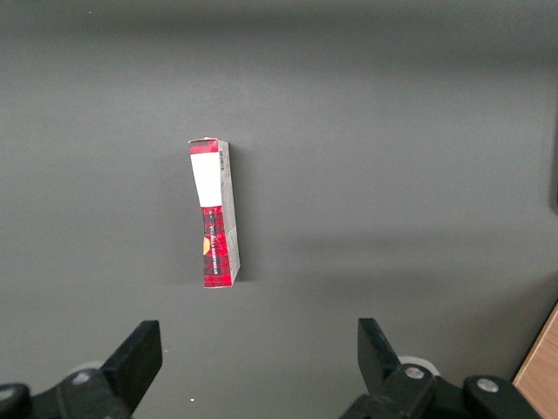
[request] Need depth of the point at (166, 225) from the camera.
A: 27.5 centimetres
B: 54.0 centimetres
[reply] B
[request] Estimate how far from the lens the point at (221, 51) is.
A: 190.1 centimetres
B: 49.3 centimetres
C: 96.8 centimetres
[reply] B
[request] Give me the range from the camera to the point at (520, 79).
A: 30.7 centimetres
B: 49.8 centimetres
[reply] B
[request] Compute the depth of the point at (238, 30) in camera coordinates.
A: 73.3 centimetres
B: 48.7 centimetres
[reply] B
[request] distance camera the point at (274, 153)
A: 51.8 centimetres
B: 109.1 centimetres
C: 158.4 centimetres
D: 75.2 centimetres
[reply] A
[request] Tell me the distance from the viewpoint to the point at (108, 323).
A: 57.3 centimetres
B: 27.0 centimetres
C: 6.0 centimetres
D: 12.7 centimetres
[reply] A
